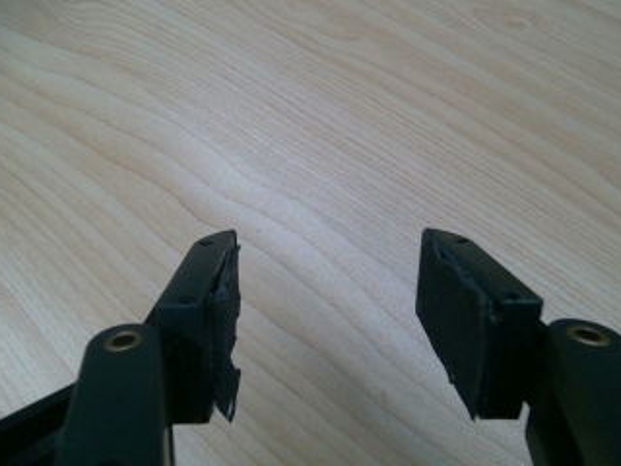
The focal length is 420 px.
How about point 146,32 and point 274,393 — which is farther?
point 146,32

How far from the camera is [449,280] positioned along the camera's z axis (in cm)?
8.3

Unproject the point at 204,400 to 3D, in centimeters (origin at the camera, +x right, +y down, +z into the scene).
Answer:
(-1.8, 2.9, 7.1)

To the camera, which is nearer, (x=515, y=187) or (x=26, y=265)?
(x=26, y=265)

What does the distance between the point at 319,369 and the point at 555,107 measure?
16.5 cm

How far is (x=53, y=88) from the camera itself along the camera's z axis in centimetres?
20.0

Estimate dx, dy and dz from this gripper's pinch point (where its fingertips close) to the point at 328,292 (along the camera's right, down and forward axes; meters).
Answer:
(0.002, 0.015, 0.044)

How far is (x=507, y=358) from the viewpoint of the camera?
0.071 meters

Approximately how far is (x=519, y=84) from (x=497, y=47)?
2.7cm

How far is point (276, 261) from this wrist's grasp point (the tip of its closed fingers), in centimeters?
5.2

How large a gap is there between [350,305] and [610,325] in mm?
94

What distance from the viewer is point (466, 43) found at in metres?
0.220

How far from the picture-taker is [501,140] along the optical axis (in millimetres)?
192

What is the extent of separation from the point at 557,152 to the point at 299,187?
0.116 metres

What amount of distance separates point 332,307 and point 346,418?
3.7cm

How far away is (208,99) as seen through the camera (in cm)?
19.8

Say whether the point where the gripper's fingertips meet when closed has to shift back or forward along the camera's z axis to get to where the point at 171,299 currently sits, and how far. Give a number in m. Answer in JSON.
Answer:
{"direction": "back", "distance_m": 0.043}

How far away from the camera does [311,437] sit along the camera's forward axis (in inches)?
5.29

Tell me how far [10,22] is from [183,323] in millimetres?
246

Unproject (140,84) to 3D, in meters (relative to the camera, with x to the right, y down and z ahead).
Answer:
(-0.083, -0.073, 0.202)

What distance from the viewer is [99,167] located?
179 mm

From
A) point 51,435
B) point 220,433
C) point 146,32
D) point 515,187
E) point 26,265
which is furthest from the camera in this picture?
point 146,32

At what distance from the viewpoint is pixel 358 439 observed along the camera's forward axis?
0.442ft

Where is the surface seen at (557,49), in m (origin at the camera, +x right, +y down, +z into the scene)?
(0.127, -0.094, 0.220)

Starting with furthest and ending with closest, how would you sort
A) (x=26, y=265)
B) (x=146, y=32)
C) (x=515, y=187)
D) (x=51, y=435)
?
(x=146, y=32), (x=515, y=187), (x=26, y=265), (x=51, y=435)

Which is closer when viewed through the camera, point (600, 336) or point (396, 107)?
point (600, 336)

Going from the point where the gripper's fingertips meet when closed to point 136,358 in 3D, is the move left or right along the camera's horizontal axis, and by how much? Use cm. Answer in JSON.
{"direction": "left", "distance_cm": 3.0}
